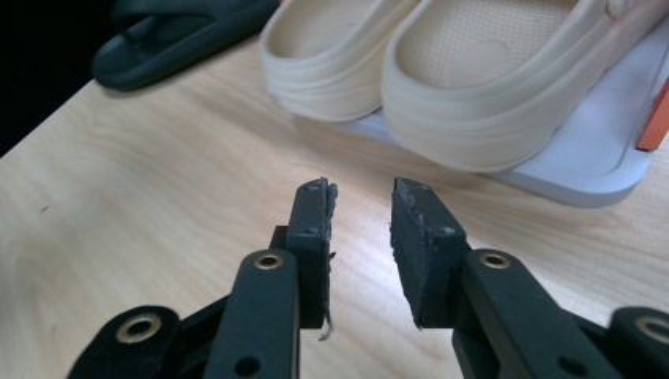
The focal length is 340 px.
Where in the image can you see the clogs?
(441,87)

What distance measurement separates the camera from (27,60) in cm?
39.9

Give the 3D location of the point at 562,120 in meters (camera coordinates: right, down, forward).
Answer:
(0.112, -0.034, 0.166)

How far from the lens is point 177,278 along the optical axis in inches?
8.36

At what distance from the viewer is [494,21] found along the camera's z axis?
189mm

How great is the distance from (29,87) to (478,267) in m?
0.536

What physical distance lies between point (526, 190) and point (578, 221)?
27 millimetres

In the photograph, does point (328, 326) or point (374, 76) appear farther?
point (374, 76)

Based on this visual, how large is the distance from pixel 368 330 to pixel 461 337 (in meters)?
0.095

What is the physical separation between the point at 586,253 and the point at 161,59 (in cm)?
36.8

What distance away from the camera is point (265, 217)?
0.216 meters

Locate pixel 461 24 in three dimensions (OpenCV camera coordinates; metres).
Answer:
(0.072, -0.093, 0.191)

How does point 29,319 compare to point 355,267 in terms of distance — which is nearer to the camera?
point 355,267

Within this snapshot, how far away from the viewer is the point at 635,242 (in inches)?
5.80

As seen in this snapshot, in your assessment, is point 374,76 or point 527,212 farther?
point 374,76

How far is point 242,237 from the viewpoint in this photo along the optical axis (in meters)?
0.214

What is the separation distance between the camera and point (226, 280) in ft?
0.659

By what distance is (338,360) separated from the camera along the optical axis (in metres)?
0.159
